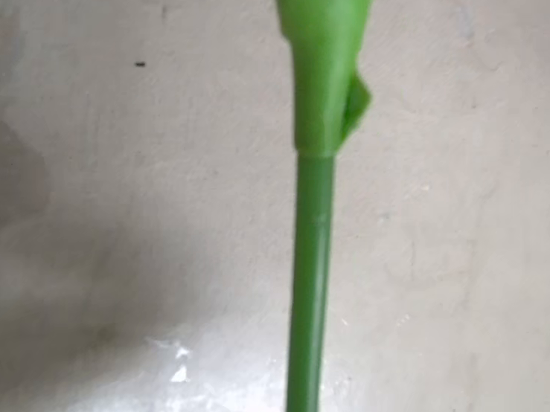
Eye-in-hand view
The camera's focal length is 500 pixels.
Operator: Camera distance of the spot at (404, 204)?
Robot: 14.5 cm
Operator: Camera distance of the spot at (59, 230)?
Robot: 10.3 cm
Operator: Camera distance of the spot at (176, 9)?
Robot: 10.7 cm
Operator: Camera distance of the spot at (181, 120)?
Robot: 11.1 cm
